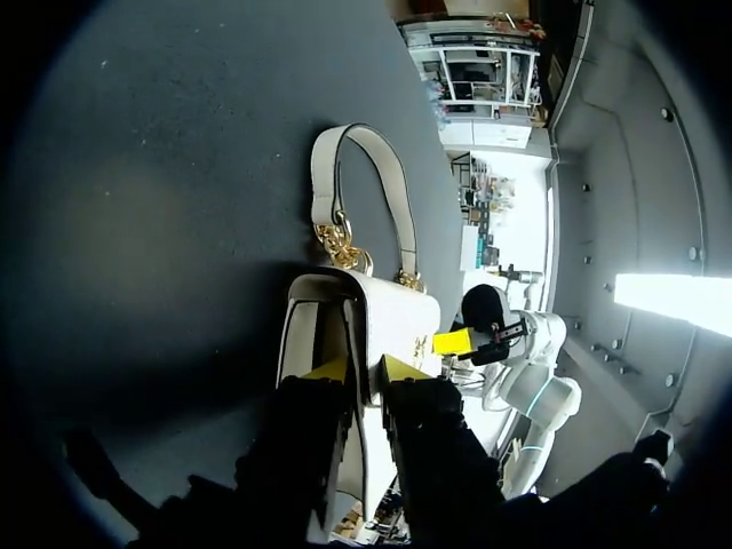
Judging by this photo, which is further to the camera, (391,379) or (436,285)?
(436,285)

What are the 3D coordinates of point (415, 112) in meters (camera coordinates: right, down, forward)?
(0.072, -0.229, 0.289)

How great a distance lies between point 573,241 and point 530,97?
3145mm

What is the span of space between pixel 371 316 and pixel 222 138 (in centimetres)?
9.5

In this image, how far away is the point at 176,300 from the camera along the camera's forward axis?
2.41 inches

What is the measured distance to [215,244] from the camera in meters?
0.074

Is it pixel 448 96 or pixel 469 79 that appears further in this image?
pixel 448 96

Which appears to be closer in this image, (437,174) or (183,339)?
(183,339)

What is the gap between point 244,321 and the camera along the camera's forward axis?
0.090 metres

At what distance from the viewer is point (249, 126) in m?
0.076

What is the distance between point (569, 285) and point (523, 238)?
1555 millimetres

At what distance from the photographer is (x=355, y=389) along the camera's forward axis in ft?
0.305

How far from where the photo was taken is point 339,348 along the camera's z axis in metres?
0.105

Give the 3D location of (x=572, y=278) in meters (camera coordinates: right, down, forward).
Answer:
(4.451, 0.139, 3.810)

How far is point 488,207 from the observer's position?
5004 mm

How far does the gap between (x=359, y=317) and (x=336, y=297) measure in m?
0.014

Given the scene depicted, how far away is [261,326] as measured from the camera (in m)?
0.099

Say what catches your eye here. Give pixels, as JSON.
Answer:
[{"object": "gold chain links", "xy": [334, 243]}]
